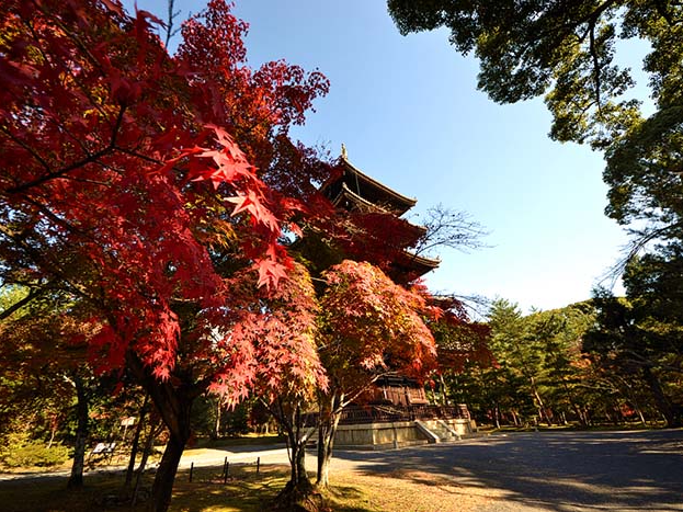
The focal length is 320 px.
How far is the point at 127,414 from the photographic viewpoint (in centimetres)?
1047

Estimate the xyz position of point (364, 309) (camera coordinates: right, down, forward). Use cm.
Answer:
(34, 85, 512)

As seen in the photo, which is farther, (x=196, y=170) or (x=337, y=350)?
(x=337, y=350)

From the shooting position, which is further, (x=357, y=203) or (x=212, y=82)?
(x=357, y=203)

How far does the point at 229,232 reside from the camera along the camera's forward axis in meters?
4.13

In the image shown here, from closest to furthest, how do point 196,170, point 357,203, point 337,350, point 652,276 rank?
1. point 196,170
2. point 337,350
3. point 357,203
4. point 652,276

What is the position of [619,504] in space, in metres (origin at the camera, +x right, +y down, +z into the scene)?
(5.31, 4.77, 6.45)

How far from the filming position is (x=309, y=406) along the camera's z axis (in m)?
7.79

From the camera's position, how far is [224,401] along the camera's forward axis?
3701mm

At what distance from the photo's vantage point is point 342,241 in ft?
27.0

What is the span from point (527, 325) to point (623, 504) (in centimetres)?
2902

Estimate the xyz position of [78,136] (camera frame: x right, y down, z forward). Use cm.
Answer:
(-193, -88, 228)

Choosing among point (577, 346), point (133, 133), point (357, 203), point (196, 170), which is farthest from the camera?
point (577, 346)

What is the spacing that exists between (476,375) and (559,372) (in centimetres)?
627

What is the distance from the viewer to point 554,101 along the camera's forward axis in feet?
30.0

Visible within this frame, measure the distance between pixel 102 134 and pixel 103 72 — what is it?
95 centimetres

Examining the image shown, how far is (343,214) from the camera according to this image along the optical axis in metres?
7.31

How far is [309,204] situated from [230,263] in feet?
7.46

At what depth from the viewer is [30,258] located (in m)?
3.89

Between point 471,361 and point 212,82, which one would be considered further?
point 471,361

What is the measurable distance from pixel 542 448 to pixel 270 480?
1108 cm

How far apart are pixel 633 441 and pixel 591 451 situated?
3875 millimetres

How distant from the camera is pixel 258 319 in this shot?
4.26 metres
